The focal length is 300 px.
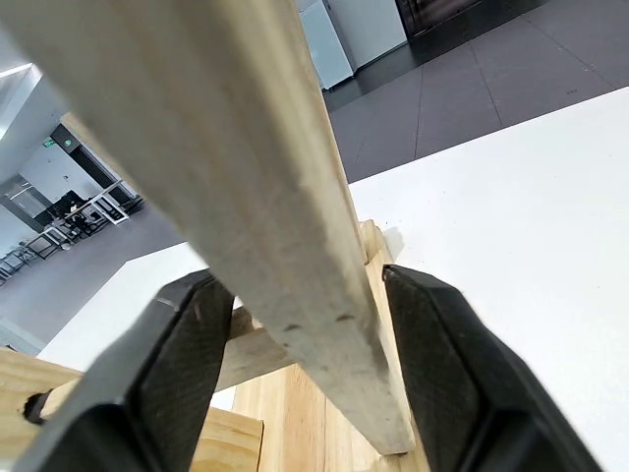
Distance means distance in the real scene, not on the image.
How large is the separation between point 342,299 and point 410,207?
0.931ft

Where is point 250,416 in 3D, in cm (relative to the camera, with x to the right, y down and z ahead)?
(-4.5, 11.8, 21.5)

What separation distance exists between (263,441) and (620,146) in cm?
35.7

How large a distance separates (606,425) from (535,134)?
287 mm

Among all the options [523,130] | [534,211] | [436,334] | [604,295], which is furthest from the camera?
[523,130]

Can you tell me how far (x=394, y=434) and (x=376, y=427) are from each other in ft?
0.047

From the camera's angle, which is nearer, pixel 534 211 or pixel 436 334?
pixel 436 334

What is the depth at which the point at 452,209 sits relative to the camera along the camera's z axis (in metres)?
0.288

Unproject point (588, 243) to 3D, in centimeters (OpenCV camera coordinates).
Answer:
(18.1, -0.6, 19.5)

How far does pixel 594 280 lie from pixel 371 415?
0.165 meters

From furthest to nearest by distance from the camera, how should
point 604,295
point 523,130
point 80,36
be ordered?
point 523,130 → point 604,295 → point 80,36

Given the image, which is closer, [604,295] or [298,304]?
[298,304]

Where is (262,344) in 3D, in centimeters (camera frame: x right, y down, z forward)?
(-1.5, 2.7, 8.8)

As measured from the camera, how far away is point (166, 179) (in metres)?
0.046

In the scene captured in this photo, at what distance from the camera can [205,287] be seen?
77 millimetres

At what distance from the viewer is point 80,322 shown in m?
0.622

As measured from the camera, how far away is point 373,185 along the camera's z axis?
40.9cm

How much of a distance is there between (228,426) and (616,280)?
0.816 feet

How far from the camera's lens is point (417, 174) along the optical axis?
37.1cm

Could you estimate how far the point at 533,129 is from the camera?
1.044ft

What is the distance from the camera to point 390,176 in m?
0.401

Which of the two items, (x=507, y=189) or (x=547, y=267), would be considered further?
(x=507, y=189)

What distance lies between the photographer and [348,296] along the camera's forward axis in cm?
6.8
